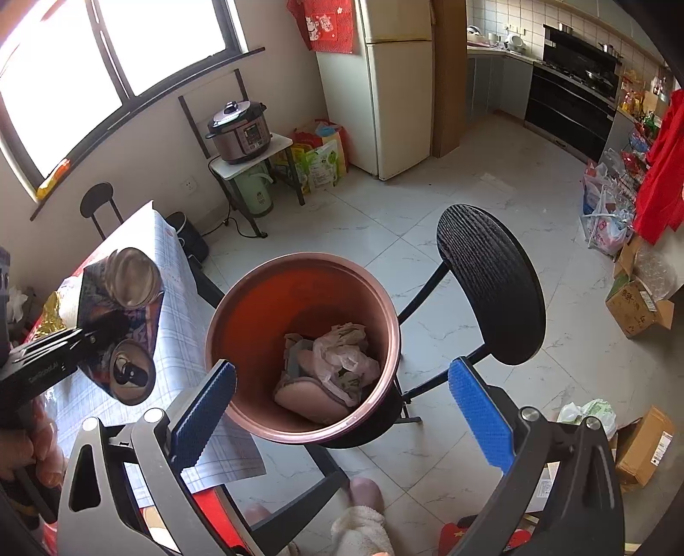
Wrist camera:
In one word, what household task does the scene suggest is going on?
Tidying
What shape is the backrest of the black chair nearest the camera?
The backrest is a rounded oval.
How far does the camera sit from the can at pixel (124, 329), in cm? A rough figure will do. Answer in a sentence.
Seen from the camera, the can at pixel (124, 329) lies at a depth of 16 cm.
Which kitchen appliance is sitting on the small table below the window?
An electric cooker is sitting on the small table.
